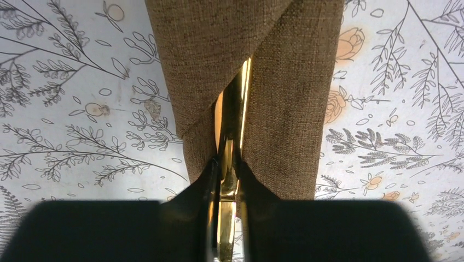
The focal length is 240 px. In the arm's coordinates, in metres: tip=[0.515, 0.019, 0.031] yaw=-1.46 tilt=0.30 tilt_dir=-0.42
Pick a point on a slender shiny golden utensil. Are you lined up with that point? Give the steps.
Slender shiny golden utensil: at (231, 125)
Spot straight below the gripper: (226, 149)
Gap right in the picture ≈ -0.001 m
Gap up in the picture ≈ 0.036 m
Picture right, in the arm's axes = (cos(yaw), sin(yaw)) = (cos(-1.46), sin(-1.46)) = (0.111, -0.994)
Picture up, in the arm's axes = (-sin(yaw), cos(yaw)) = (0.994, 0.111)
Move = gap right × picture right + gap up × picture up = -0.001 × (0.111, -0.994) + 0.036 × (0.994, 0.111) = (0.036, 0.005) m
Target = tip + move = (0.515, 0.019) + (0.036, 0.005) = (0.551, 0.024) m
Length of the move = √(0.036² + 0.005²) = 0.036 m
Lined up (within 0.02 m)? 0.036 ≥ 0.02, so no
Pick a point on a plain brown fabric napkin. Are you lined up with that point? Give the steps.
Plain brown fabric napkin: at (284, 109)
Spot straight below the gripper: (226, 149)
Gap right in the picture ≈ 0.028 m
Gap up in the picture ≈ 0.042 m
Picture right, in the arm's axes = (cos(yaw), sin(yaw)) = (cos(-1.46), sin(-1.46)) = (0.111, -0.994)
Picture up, in the arm's axes = (-sin(yaw), cos(yaw)) = (0.994, 0.111)
Move = gap right × picture right + gap up × picture up = 0.028 × (0.111, -0.994) + 0.042 × (0.994, 0.111) = (0.045, -0.023) m
Target = tip + move = (0.515, 0.019) + (0.045, -0.023) = (0.560, -0.004) m
Length of the move = √(0.045² + (-0.023)²) = 0.051 m
Lined up (within 0.02 m)? 0.051 ≥ 0.02, so no
